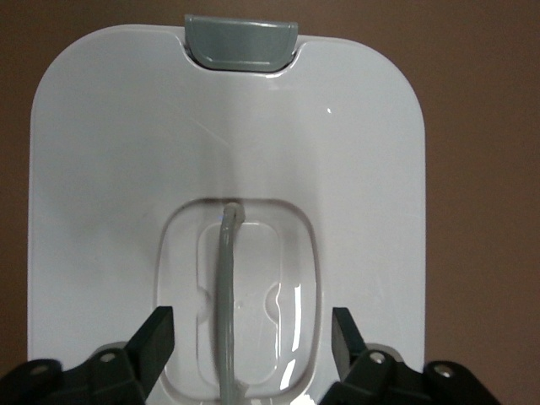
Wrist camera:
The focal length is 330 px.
**distance from camera to the spot at pixel <352, 165> in centimeters?**
19.6 centimeters

**What's nearer the camera in this picture, the spot at pixel <468, 155> or the glossy white plastic lid located at <119, 168>?**
the glossy white plastic lid located at <119, 168>

**Are the camera and the spot at pixel <272, 132> separated by more than 45 centimeters?**
nope

**Report the depth value at the spot at pixel <291, 189>. Measure in centimeters.**
19.2 centimeters

**Depth to the spot at pixel <53, 78>, please. Measure in centimeters.**
17.7 centimeters

**the depth at the spot at pixel <416, 162> in centimeters?**
20.1 centimeters

